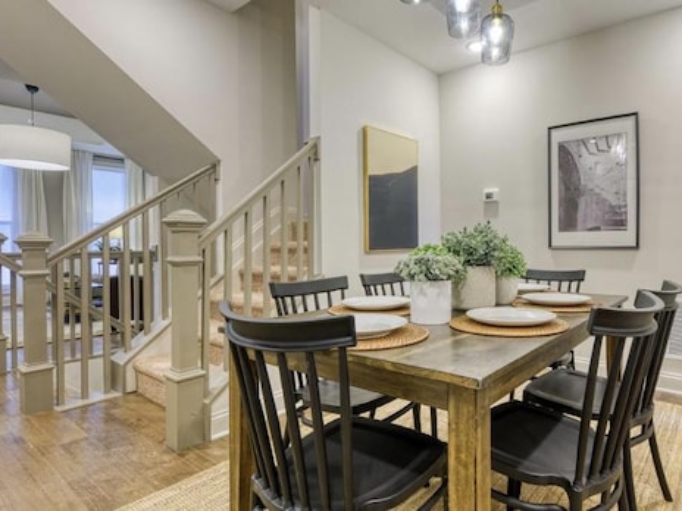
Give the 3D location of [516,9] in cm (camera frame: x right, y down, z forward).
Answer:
(116, -162, 291)

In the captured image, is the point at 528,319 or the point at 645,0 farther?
the point at 645,0

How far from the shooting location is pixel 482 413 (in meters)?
1.02

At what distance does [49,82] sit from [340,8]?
214 centimetres

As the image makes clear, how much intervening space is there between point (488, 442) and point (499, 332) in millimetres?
403

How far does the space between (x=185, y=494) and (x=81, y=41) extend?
9.05 ft

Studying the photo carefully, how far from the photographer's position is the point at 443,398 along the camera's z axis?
3.53 ft

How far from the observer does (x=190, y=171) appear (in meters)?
3.95

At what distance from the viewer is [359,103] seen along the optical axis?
3.34m

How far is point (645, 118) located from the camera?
293cm

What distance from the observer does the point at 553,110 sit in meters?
3.36

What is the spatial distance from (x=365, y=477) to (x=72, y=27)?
3148 mm

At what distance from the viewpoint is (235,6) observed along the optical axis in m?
3.64

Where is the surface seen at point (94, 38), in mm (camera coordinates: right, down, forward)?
(-1539, -1366, 3017)

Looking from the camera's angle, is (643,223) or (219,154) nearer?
(643,223)

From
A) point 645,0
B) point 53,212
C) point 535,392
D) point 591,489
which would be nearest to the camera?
point 591,489

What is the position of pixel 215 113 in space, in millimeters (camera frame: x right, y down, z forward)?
(-976, -1117, 3688)

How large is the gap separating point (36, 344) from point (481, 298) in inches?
104

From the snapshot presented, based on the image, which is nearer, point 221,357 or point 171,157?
point 221,357

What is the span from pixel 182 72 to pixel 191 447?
2604mm

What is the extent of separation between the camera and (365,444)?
1.33m

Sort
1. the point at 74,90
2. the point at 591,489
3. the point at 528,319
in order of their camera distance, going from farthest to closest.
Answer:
the point at 74,90, the point at 528,319, the point at 591,489

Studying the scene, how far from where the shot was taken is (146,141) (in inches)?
149
